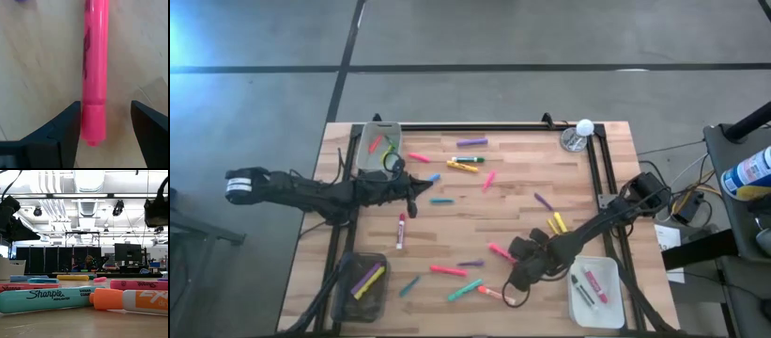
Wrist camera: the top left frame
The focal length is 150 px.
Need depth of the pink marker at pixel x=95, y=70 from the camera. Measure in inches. I'd estimate 4.2 in.
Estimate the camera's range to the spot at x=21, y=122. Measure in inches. Looks like 5.0 in.
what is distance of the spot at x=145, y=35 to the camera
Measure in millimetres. 116 mm, roughly.
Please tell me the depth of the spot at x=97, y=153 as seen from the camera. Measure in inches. Roughly 4.6 in from the viewpoint.
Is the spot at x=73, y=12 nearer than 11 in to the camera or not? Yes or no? Yes
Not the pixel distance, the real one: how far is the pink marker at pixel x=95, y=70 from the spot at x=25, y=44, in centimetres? Best guess: 6.5 cm.
